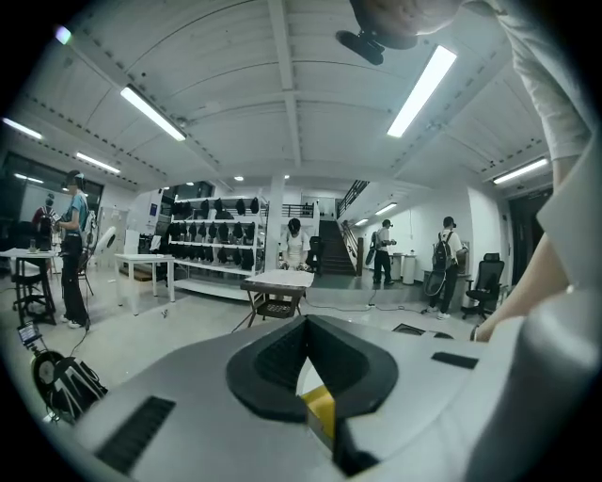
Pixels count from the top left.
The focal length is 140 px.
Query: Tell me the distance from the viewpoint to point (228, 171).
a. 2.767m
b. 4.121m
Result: a. 2.767m
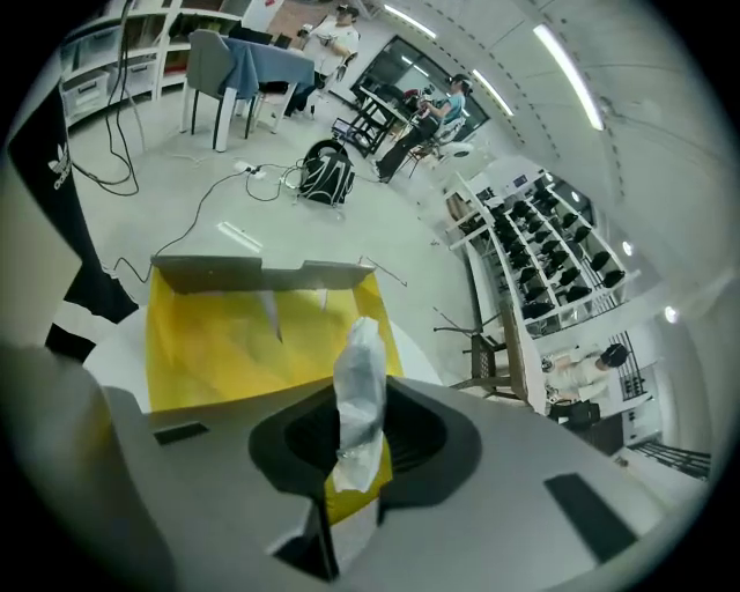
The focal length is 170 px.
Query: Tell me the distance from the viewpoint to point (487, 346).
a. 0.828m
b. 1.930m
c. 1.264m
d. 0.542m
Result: c. 1.264m
